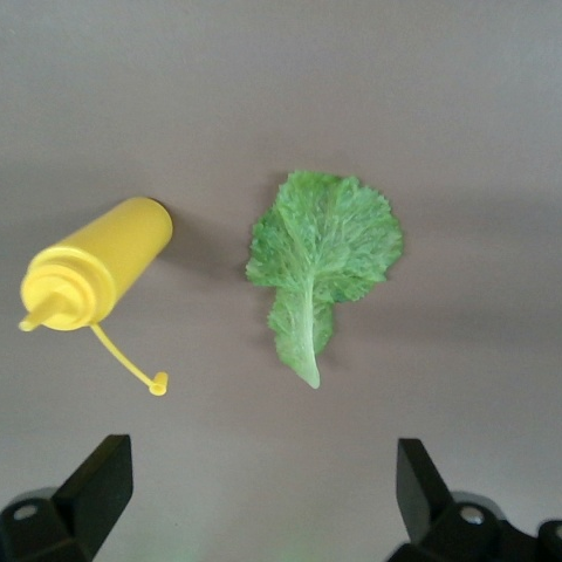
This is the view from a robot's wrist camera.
Suppose a cable pulls the yellow squeeze bottle at (75, 281) and the leaf toward the lens at the same speed. Does the leaf arrive first?
Options: no | yes
no

If an ultrasonic sensor beside the lens pinged both, which echo would return first: the leaf or the yellow squeeze bottle at (75, 281)?
Options: the leaf | the yellow squeeze bottle
the yellow squeeze bottle

Suppose each object is pasted where the other one was. Is the yellow squeeze bottle at (75, 281) now to the right or left of the leaf?
Options: left | right
right

If this image had been mistakenly mirrored left-to-right, on which side of the leaf would the yellow squeeze bottle at (75, 281) appear, left or right?
Options: right | left
right

